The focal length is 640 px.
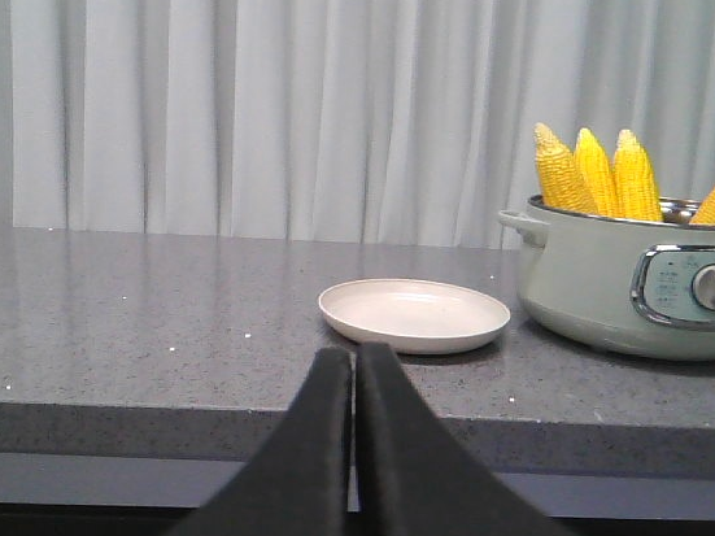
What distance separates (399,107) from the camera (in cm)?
104.0

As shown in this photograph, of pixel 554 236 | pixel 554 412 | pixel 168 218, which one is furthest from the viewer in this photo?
pixel 168 218

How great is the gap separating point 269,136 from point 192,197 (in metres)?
0.167

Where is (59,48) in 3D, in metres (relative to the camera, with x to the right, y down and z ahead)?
(-0.484, -0.356, 1.028)

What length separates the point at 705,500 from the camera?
1.721ft

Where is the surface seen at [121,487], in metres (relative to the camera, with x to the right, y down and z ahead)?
(-0.179, 0.166, 0.503)

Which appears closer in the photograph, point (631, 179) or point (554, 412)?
point (554, 412)

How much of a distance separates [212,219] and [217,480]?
2.136 ft

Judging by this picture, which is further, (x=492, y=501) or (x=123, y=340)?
(x=123, y=340)

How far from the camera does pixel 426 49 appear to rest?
1031 millimetres

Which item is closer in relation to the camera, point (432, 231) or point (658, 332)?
point (658, 332)

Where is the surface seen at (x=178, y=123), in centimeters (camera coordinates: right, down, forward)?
(-29.5, -23.7, 104.8)

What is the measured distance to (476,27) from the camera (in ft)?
3.342

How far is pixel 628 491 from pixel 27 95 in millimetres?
1020

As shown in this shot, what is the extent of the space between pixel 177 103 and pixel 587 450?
2.698 ft

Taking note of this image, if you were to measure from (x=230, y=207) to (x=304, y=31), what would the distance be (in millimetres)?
317

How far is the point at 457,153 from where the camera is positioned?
1.076 meters

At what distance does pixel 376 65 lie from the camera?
41.36 inches

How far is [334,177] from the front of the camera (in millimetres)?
1076

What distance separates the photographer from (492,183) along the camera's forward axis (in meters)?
1.093

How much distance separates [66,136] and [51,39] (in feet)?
0.517

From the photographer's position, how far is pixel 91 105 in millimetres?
1039

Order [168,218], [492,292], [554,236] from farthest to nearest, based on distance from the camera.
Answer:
1. [168,218]
2. [492,292]
3. [554,236]
